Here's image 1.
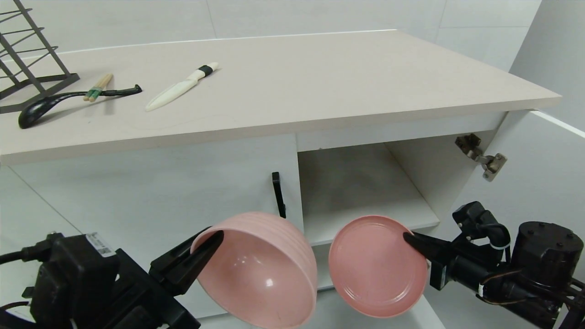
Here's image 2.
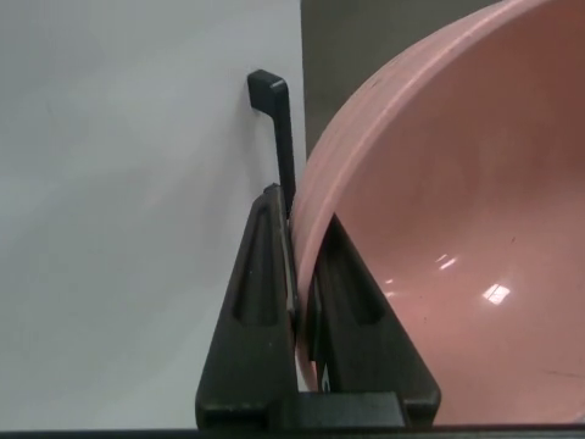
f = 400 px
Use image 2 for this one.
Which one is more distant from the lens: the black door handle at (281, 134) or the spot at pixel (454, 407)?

The black door handle at (281, 134)

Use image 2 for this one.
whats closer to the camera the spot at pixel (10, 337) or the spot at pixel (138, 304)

The spot at pixel (10, 337)

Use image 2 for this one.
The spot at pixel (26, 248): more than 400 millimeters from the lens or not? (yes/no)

No

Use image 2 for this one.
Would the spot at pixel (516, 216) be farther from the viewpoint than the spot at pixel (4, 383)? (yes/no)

No

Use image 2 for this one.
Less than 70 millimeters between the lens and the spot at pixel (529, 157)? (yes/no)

No

